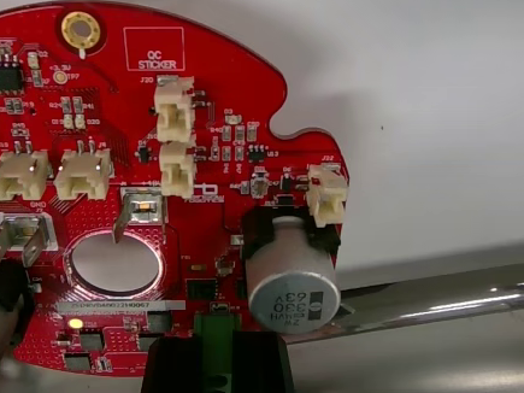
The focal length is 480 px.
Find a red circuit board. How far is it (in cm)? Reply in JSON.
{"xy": [234, 99], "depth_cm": 8.5}
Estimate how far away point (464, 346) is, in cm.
12.2
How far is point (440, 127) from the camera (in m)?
0.104
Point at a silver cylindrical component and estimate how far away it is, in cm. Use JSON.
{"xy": [286, 285], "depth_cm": 8.8}
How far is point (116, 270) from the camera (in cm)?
10.3
